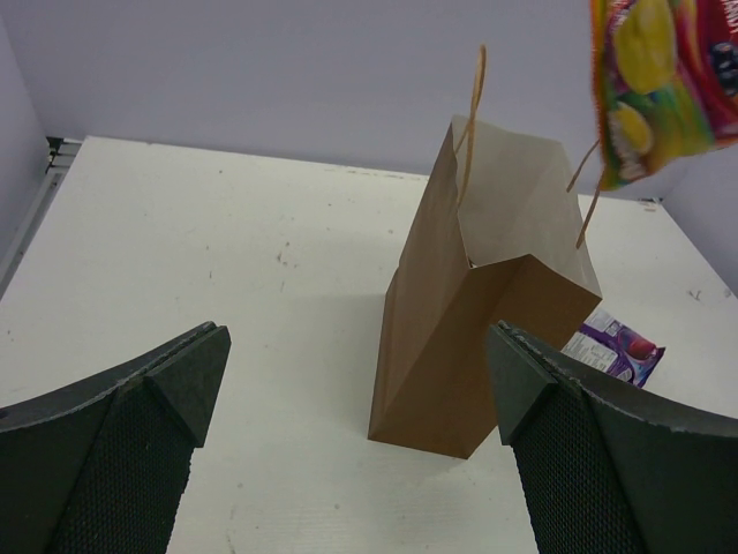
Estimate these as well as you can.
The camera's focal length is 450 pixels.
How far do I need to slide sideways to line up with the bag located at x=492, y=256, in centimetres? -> right 8.7 cm
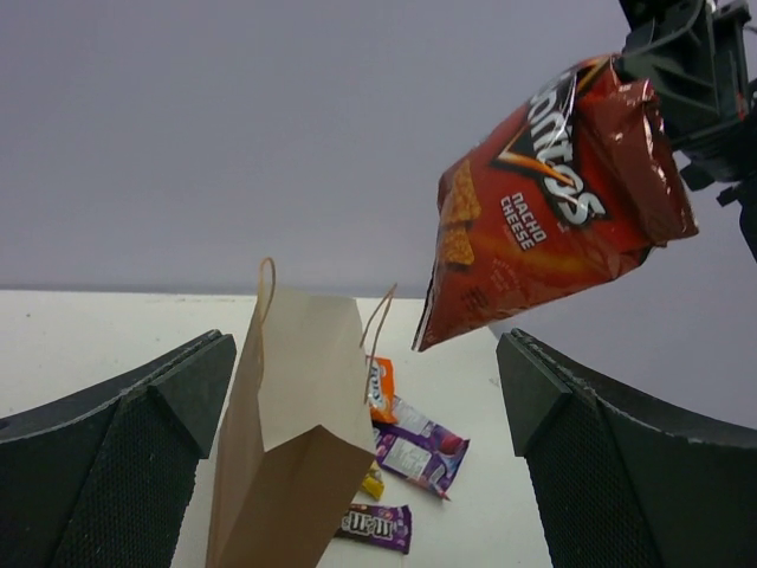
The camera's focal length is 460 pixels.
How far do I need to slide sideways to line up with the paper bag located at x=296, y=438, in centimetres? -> left 6.4 cm
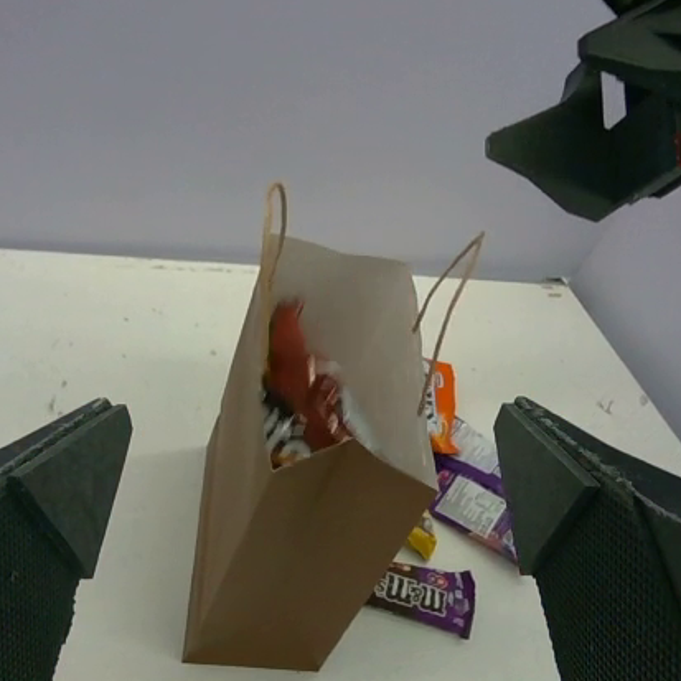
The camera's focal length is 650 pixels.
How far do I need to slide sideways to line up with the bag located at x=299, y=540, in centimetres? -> left 1.6 cm
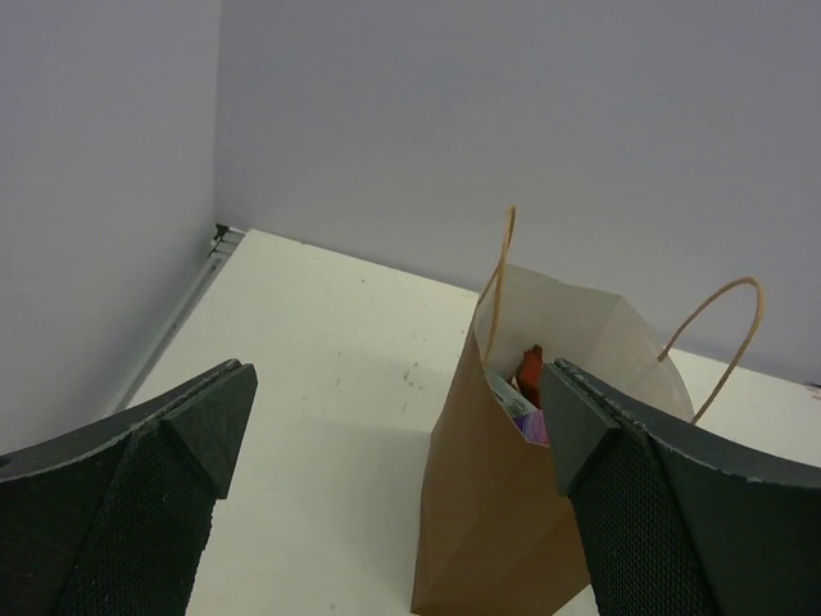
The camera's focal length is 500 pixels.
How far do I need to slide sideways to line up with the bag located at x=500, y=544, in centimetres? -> right 6.8 cm
